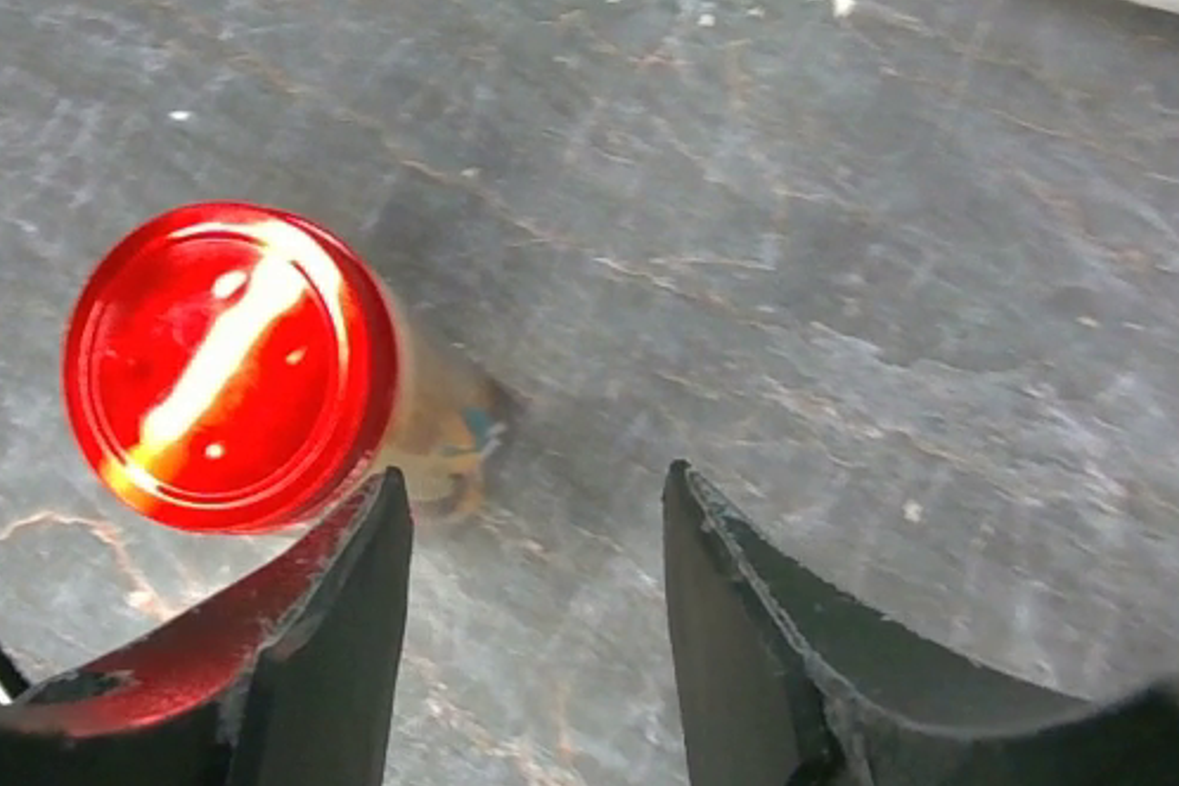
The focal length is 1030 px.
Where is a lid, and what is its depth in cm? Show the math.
Pixel: (230, 363)
Endpoints: (62, 368), (403, 368)
Size in the image = 403 - 62 = 341 px
Physical size: about 6.6 cm
Distance = focal length * physical size / size in the image = 1030 * 6.6 / 341 = 19.9 cm
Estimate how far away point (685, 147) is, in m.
0.319
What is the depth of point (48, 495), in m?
0.329
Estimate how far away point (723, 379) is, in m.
0.304
